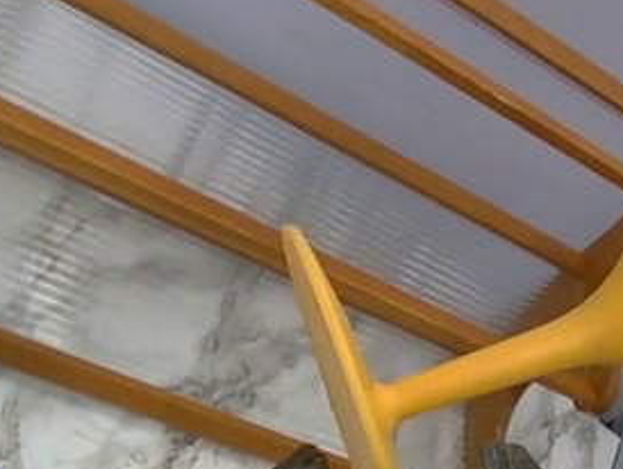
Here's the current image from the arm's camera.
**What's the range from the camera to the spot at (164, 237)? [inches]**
27.9 inches

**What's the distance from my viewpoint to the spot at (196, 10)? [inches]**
34.9 inches

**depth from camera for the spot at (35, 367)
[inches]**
22.6 inches

